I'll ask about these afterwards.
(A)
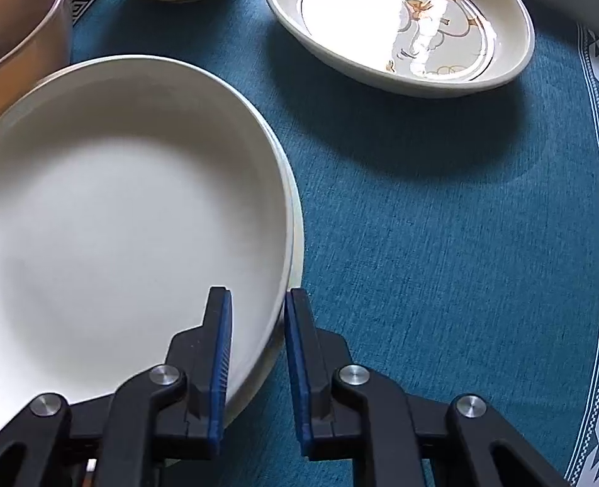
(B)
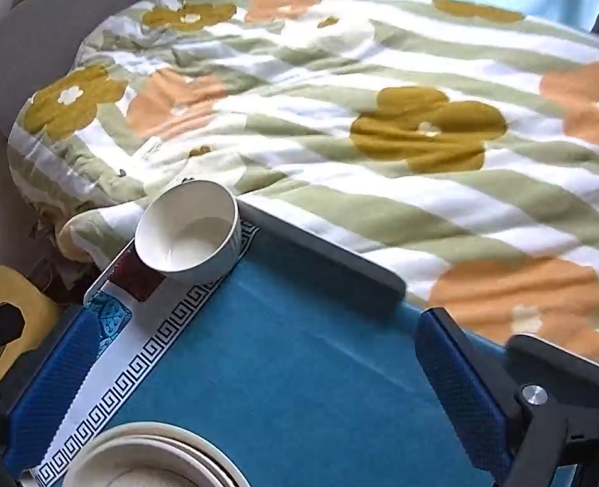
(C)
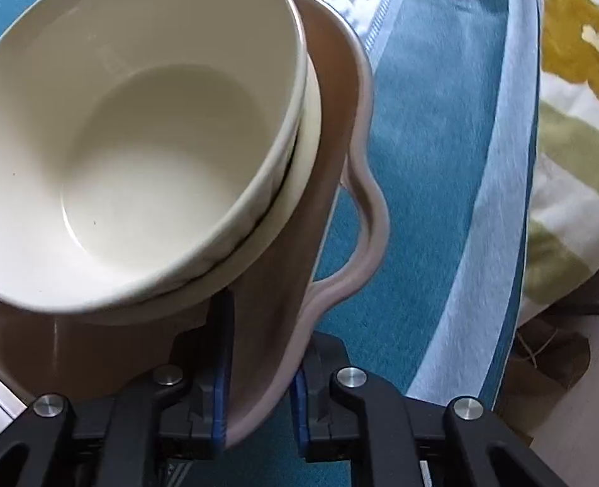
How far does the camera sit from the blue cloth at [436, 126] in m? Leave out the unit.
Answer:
0.185
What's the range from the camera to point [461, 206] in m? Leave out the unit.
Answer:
0.177
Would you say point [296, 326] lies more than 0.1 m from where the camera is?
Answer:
No.
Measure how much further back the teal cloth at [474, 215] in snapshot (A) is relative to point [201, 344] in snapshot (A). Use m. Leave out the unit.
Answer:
0.088
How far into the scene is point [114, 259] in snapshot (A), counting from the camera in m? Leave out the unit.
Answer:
0.149
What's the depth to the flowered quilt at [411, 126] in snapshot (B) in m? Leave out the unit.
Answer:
0.676
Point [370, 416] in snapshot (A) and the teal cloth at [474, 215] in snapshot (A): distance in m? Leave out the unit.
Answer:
0.137
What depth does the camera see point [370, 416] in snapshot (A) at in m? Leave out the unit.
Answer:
0.069
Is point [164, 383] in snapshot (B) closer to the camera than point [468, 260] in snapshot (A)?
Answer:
No.
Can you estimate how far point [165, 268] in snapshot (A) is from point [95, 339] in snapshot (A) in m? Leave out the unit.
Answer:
0.043
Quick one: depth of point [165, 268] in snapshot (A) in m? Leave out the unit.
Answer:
0.146
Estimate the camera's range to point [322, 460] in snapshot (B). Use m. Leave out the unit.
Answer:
0.273
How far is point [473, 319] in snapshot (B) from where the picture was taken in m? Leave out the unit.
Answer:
0.473
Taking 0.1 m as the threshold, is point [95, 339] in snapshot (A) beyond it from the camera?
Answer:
Yes.
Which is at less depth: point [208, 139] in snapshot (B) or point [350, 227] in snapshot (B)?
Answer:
point [350, 227] in snapshot (B)
